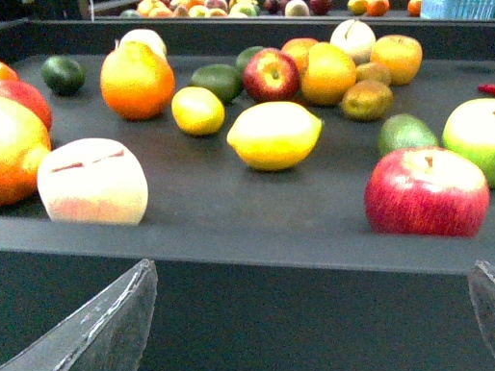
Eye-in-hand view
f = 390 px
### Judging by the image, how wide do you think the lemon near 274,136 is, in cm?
7.6 cm.

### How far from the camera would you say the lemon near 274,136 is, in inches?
14.2 in.

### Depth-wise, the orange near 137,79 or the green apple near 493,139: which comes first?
The green apple.

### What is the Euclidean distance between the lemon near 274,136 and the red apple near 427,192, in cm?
16.6 cm.

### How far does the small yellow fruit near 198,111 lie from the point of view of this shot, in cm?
43.9 cm.

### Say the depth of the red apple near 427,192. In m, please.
0.233 m.

